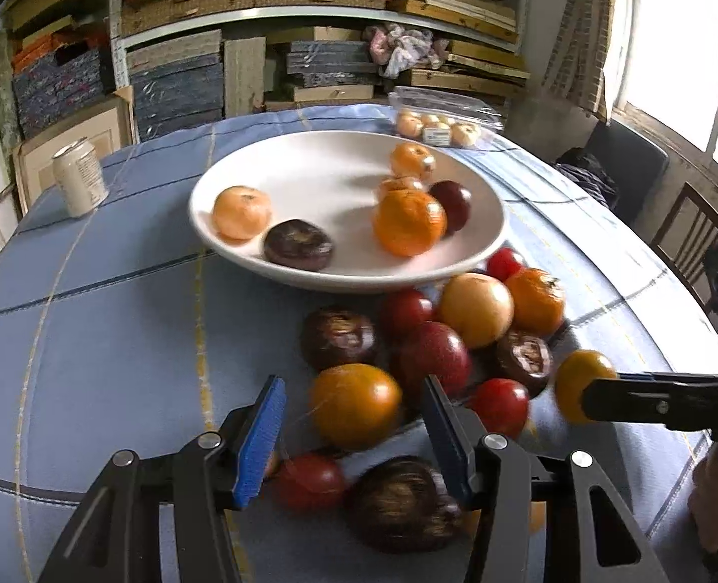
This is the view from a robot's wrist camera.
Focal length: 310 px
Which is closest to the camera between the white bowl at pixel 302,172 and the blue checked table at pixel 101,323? Out of the white bowl at pixel 302,172 and the blue checked table at pixel 101,323, closest to the camera is the blue checked table.
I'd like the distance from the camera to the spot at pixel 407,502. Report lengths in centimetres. The spot at pixel 407,502 lies at roughly 9.6 centimetres from the camera.
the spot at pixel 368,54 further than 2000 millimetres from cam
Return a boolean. false
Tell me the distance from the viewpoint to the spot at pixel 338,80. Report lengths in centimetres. From the viewpoint of this photo, the spot at pixel 338,80 is 109.6 centimetres away.
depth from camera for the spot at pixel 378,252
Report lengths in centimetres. The depth of the spot at pixel 378,252 is 21.5 centimetres.
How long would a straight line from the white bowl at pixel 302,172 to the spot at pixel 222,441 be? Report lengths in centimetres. Between the white bowl at pixel 302,172 and the spot at pixel 222,441, the distance is 28.1 centimetres.
